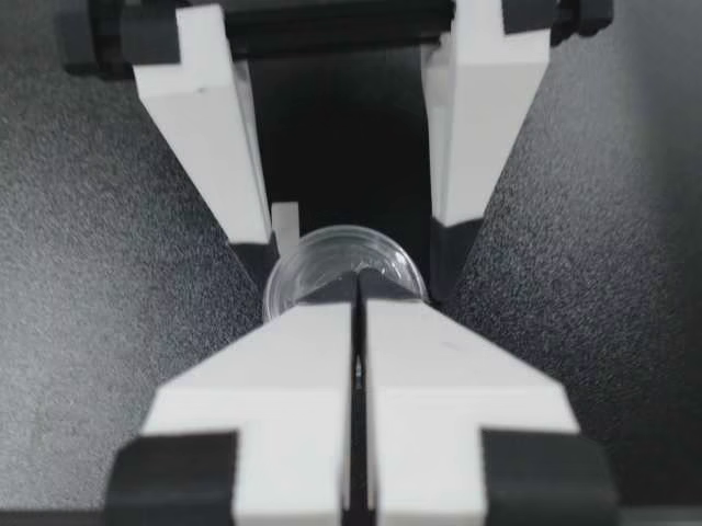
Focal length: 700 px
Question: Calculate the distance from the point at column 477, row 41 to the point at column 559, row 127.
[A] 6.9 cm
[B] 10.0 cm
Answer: B

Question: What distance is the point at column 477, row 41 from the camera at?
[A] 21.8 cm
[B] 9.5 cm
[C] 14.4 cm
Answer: C

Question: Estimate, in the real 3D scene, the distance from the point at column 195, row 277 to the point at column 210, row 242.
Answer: 1.2 cm

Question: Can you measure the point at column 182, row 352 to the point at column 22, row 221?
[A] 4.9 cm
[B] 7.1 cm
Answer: B

